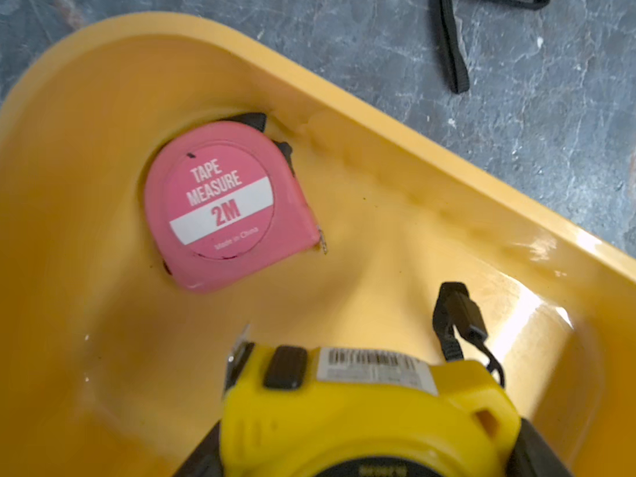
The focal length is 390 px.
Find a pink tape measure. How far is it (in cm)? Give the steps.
Pixel: (229, 214)
Edge pixels: (193, 129), (256, 270)
Span in pixels = sqrt((256 - 193)^2 + (270 - 129)^2) = 154 px
True span ≈ 5.6 cm
Distance from the camera = focal length * true span / span in pixels = 390 * 5.6 / 154 = 14.2 cm
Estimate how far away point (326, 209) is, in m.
0.171
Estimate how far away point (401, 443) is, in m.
0.072
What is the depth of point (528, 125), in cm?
17.9
